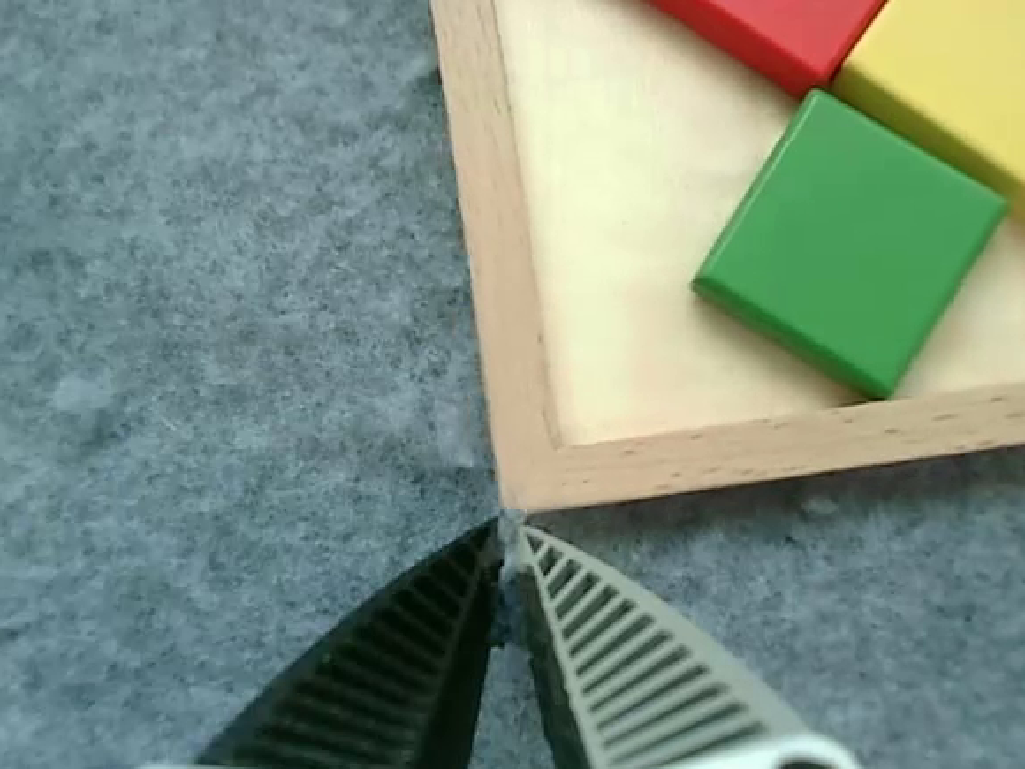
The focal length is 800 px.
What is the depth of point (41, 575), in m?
0.136
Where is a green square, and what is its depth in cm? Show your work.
Position in the image: (850, 239)
Endpoints: (786, 347), (911, 146)
Size in pixels = √((911 - 786)² + (347 - 146)²) = 237 px
True size ≈ 3.5 cm
Depth = focal length × true size / size in pixels = 800 × 3.5 / 237 = 11.8 cm
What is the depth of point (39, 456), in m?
0.138
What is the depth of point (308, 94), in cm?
13.8
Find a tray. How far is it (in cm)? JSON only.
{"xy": [488, 266], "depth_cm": 12.9}
